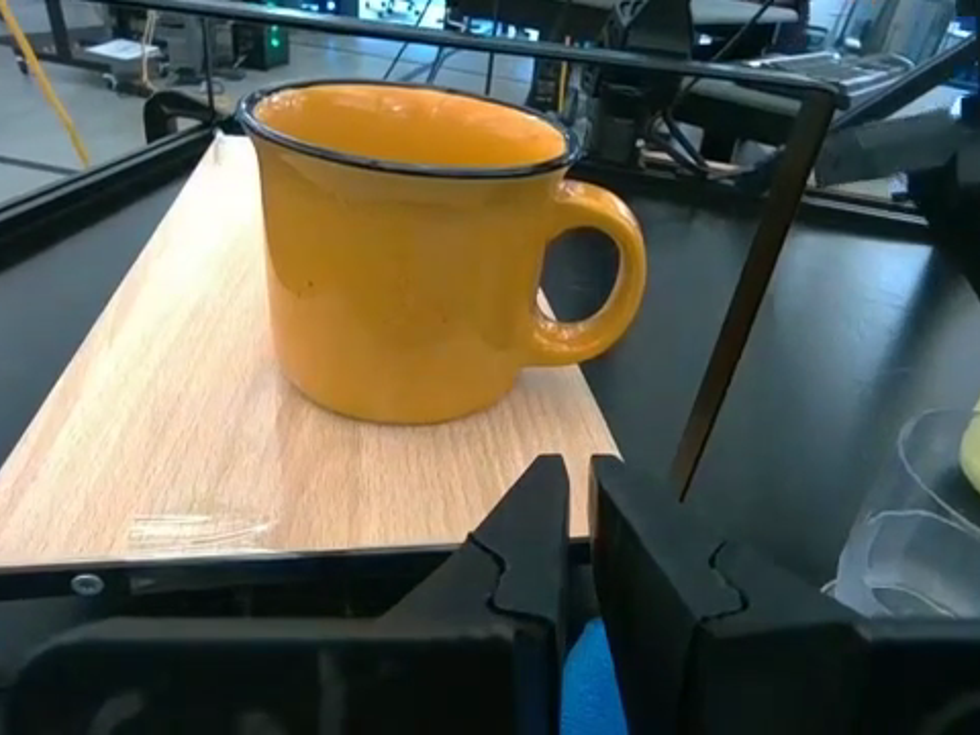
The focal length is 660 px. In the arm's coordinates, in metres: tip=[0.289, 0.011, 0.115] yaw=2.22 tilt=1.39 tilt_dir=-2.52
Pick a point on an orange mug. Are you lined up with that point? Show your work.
Orange mug: pixel (413, 246)
Where the gripper would land if it went straight down: below the picture
Error right in the picture ≈ -0.041 m
Error up in the picture ≈ 0.098 m
Picture right, in the arm's axes = (cos(yaw), sin(yaw)) = (cos(2.22), sin(2.22)) = (-0.605, 0.797)
Picture up, in the arm's axes = (-sin(yaw), cos(yaw)) = (-0.797, -0.605)
Move = error right × picture right + error up × picture up = -0.041 × (-0.605, 0.797) + 0.098 × (-0.797, -0.605) = (-0.053, -0.092) m
Target = tip + move = (0.289, 0.011) + (-0.053, -0.092) = (0.236, -0.081) m
Distance to move = √((-0.053)² + (-0.092)²) = 0.106 m
Lined up (within 0.02 m)? 0.106 ≥ 0.02, so no
